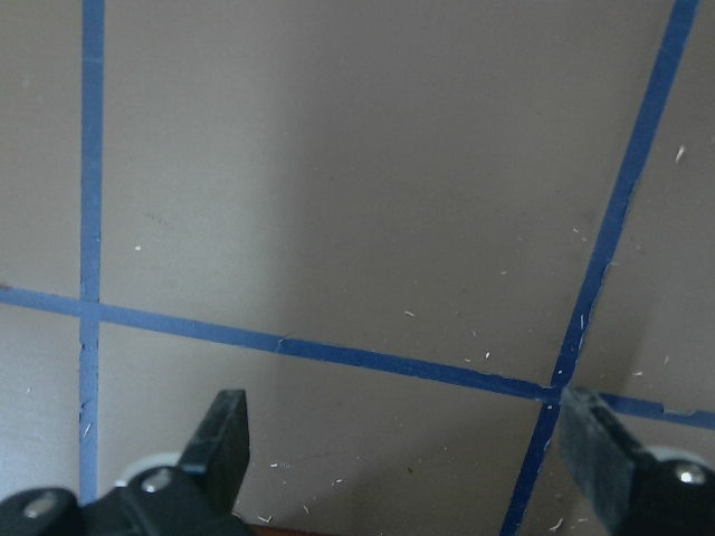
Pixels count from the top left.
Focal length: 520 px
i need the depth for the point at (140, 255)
0.253 meters.
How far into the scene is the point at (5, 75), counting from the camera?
0.231 meters.
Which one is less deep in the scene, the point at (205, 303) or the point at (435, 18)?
The point at (435, 18).
